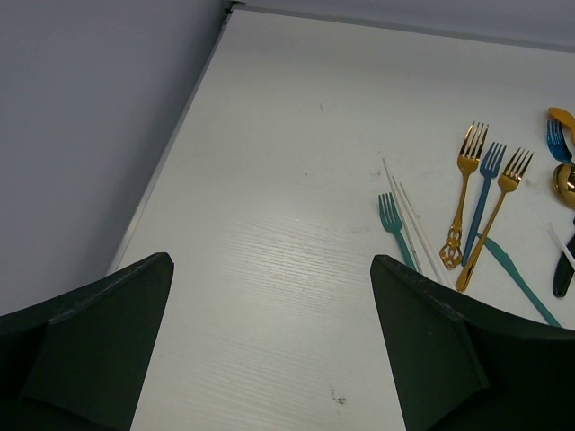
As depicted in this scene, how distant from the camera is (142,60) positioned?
0.459 metres

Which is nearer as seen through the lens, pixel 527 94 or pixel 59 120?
pixel 59 120

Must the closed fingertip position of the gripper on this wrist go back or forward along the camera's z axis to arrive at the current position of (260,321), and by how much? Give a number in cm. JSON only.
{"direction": "forward", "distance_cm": 23.8}

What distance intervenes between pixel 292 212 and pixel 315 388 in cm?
20.2

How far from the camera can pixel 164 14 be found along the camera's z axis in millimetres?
484

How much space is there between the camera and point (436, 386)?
0.087 meters

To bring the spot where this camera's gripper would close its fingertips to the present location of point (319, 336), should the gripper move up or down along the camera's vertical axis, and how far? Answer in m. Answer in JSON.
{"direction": "down", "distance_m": 0.107}

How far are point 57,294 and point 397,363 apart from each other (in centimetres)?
41.3

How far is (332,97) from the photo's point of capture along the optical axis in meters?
0.517

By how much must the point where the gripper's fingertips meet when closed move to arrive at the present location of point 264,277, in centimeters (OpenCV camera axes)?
(-1.7, 4.9, 25.9)

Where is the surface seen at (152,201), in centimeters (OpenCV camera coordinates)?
(-17.2, -2.6, 45.9)

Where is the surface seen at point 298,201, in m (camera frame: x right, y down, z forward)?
(0.019, -0.025, 0.447)

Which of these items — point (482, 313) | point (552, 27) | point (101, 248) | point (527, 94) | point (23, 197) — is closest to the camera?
point (482, 313)

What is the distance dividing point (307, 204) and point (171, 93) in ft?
0.931

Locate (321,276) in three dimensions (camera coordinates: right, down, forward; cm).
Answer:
(4.3, 6.3, 40.5)

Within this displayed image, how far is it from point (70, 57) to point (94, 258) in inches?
9.26

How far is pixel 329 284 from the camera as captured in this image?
40.1cm

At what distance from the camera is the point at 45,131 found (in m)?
0.339

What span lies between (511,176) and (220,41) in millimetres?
485

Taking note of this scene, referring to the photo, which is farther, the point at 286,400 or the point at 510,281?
the point at 510,281

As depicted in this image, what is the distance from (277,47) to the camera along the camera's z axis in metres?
0.568

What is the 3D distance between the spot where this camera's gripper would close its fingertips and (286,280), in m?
0.261

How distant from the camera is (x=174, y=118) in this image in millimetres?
543

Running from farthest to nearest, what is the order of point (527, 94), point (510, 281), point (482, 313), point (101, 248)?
point (527, 94) > point (101, 248) > point (510, 281) > point (482, 313)

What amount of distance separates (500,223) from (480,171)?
7.3 centimetres

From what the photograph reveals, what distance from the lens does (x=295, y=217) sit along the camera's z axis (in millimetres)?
438
